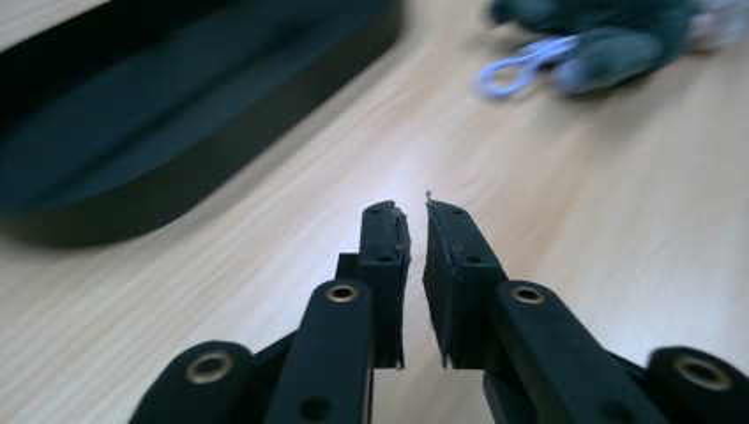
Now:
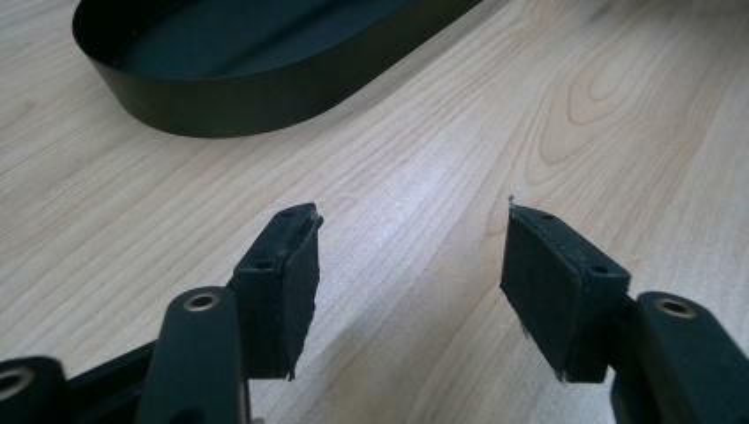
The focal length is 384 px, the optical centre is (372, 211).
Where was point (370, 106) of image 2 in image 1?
[228, 207]
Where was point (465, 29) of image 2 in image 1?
[344, 104]
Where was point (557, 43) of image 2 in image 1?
[434, 117]
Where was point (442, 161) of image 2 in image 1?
[288, 273]
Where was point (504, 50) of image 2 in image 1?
[378, 129]
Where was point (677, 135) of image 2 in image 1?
[535, 226]
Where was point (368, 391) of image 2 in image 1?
out of view
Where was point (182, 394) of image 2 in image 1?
on the gripper
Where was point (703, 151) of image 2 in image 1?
[558, 245]
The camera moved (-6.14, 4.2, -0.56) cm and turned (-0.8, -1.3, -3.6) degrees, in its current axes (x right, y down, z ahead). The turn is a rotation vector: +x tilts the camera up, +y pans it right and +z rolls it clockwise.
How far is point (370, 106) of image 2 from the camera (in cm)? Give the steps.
In image 1: (228, 207)
Lens distortion: small
With the camera's turn undone = (228, 207) rotated by (0.8, 1.3, 3.6) degrees = (238, 193)
Disparity in x = 238 − 370 = -132 px
Pixels from centre = 238 − 372 = -134 px
Depth = (focal length × move right − pixels from centre × move ahead) ÷ disparity = (384 × (-6.14) − (-134) × (-0.56)) ÷ (-132) = (-2357.76 − 75.04) ÷ (-132) = -2432.8 ÷ (-132) = 18.4 cm
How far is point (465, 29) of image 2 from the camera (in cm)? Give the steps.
In image 1: (344, 104)
Lens distortion: small
With the camera's turn undone = (344, 104) rotated by (0.8, 1.3, 3.6) degrees = (360, 97)
Disparity in x = 360 − 465 = -105 px
Pixels from centre = 360 − 372 = -12 px
Depth = (focal length × move right − pixels from centre × move ahead) ÷ disparity = (384 × (-6.14) − (-12) × (-0.56)) ÷ (-105) = (-2357.76 − 6.72) ÷ (-105) = -2364.48 ÷ (-105) = 22.5 cm
